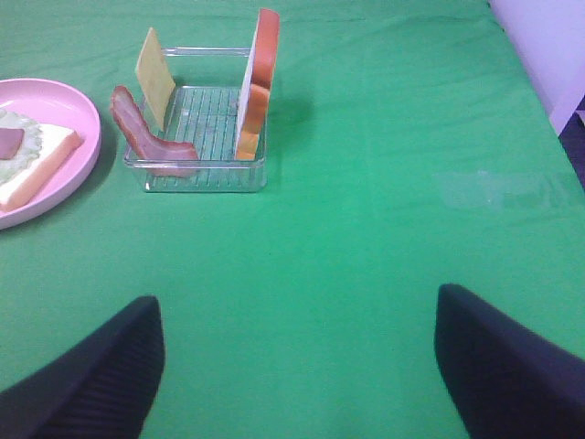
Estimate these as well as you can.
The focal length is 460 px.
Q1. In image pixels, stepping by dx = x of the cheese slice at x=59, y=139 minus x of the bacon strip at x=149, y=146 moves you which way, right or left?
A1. left

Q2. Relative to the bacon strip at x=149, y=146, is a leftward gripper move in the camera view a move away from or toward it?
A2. toward

